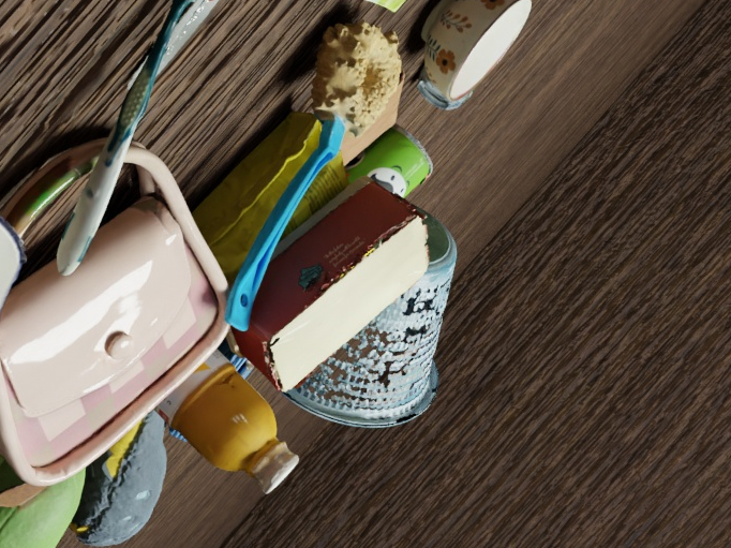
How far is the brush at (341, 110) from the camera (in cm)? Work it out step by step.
Opposite edges: (359, 22), (244, 331)
Physical size across the view: about 24.1 cm
Size in pixels = sqrt((359 - 244)^2 + (331 - 22)^2) = 330 px
Focal length: about 980 px
Distance from the camera = focal length * physical size / size in pixels = 980 * 24.1 / 330 = 71.6 cm
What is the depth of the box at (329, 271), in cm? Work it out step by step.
Opposite edges: (242, 355), (414, 205)
Physical size across the view: about 17.8 cm
Size in pixels = sqrt((414 - 242)^2 + (355 - 205)^2) = 228 px
Distance from the camera = focal length * physical size / size in pixels = 980 * 17.8 / 228 = 76.5 cm
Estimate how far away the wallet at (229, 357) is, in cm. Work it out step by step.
Opposite edges: (233, 348), (176, 439)
Physical size across the view: about 11.5 cm
Size in pixels = sqrt((233 - 176)^2 + (439 - 348)^2) = 107 px
Distance from the camera = focal length * physical size / size in pixels = 980 * 11.5 / 107 = 105.3 cm
